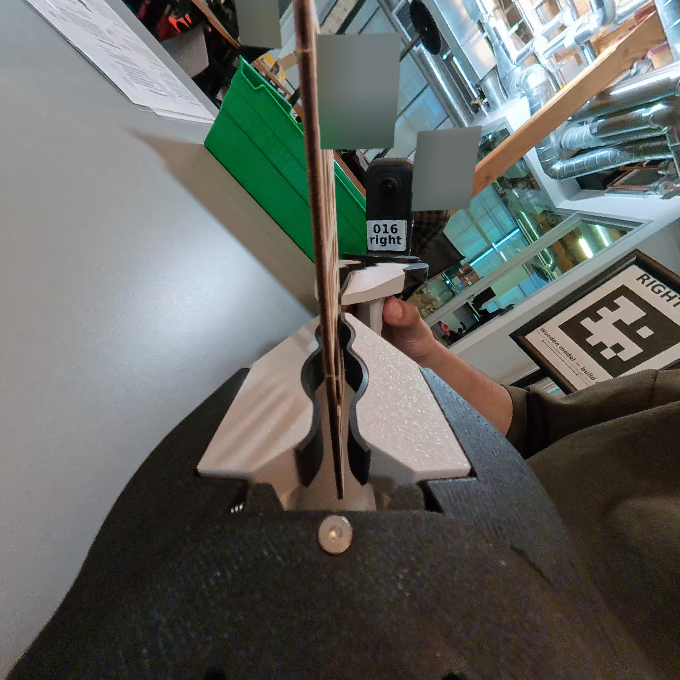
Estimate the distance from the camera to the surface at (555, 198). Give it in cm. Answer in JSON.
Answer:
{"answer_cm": 364.5}
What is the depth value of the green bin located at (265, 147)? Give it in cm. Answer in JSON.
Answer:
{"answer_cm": 35.1}
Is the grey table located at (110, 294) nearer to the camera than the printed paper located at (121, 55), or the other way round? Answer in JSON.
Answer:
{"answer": "grey table"}
